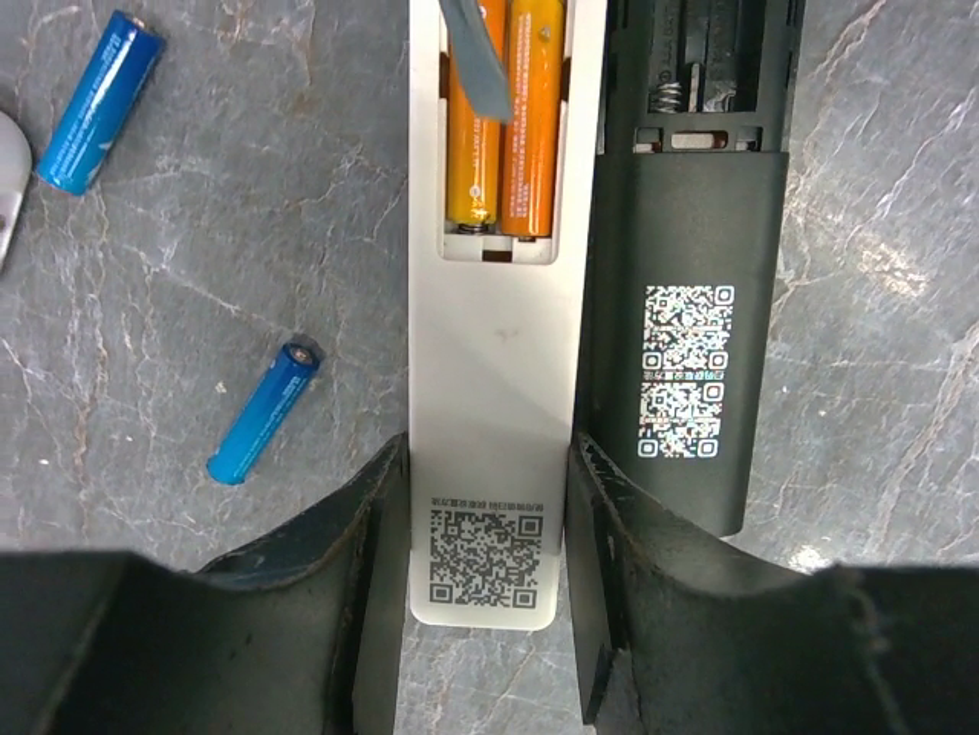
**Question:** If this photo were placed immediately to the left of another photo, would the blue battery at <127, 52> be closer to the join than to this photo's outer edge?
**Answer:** no

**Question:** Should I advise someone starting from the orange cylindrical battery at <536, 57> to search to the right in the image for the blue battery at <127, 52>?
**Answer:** no

